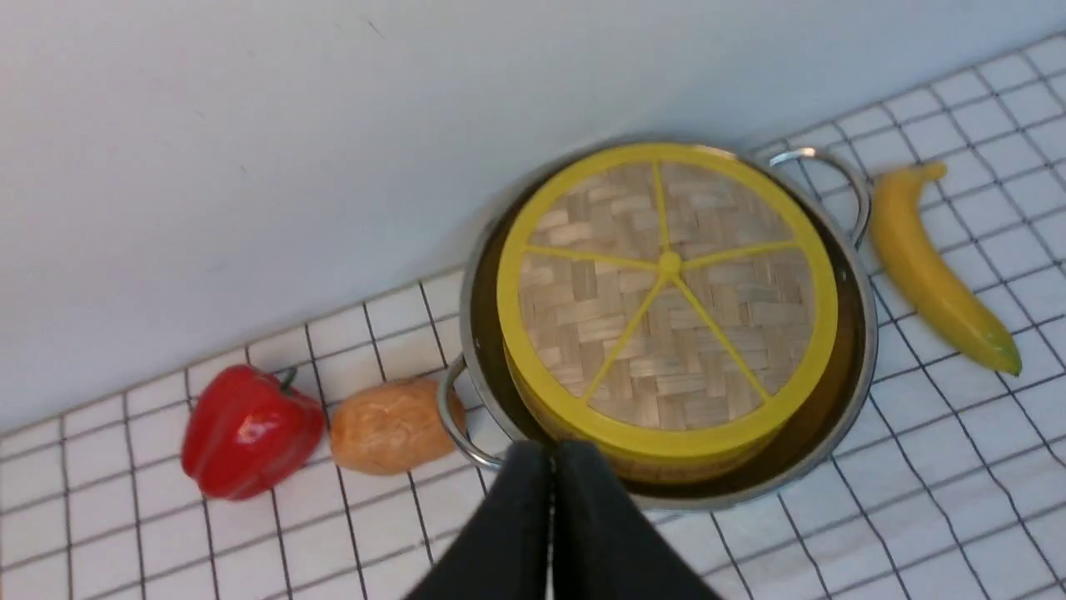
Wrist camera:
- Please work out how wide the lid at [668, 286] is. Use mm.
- 208 millimetres.
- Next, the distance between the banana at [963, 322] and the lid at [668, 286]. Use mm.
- 242 millimetres.
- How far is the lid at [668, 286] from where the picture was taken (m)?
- 0.466 metres.
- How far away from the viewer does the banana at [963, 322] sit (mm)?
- 546 millimetres.
